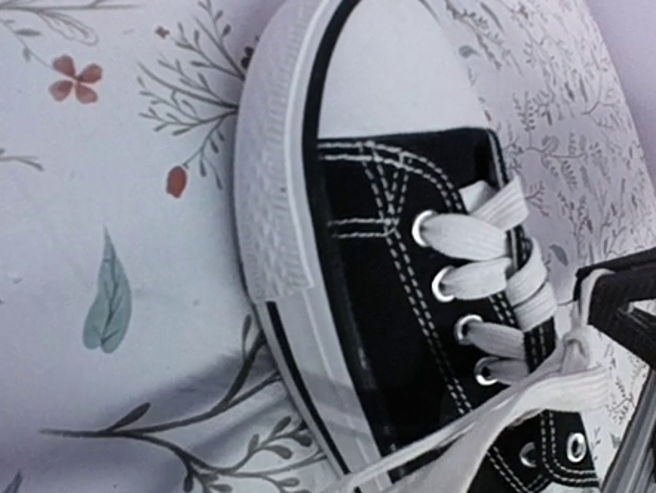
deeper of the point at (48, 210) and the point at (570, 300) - The point at (570, 300)
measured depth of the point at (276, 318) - 11.9 cm
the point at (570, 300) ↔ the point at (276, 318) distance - 21.9 cm
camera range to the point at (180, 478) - 10.5 cm
